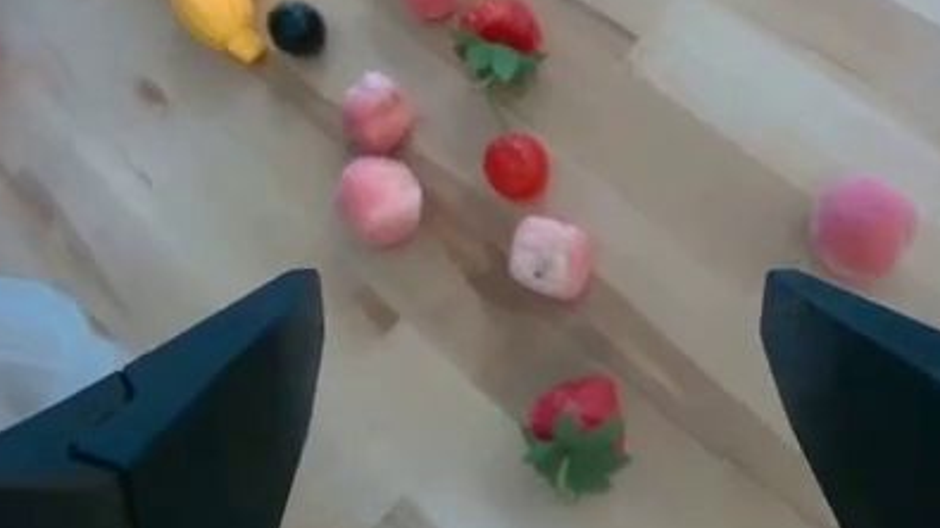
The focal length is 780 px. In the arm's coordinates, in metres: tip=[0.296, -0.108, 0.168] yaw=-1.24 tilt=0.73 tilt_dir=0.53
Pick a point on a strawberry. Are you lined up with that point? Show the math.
Strawberry: pixel (572, 426)
Spot straight below the gripper: (609, 388)
Gap right in the image ≈ -0.012 m
Gap up in the image ≈ -0.013 m
Image right, in the arm's axes = (cos(yaw), sin(yaw)) = (cos(-1.24), sin(-1.24)) = (0.325, -0.946)
Image up, in the arm's axes = (-sin(yaw), cos(yaw)) = (0.946, 0.325)
Move = gap right × image right + gap up × image up = -0.012 × (0.325, -0.946) + (-0.013) × (0.946, 0.325) = (-0.016, 0.007) m
Goal = tip + move = (0.296, -0.108) + (-0.016, 0.007) = (0.280, -0.101) m
Distance to move = √((-0.016)² + 0.007²) = 0.017 m
Lined up (within 0.02 m)? 0.017 < 0.02, so yes
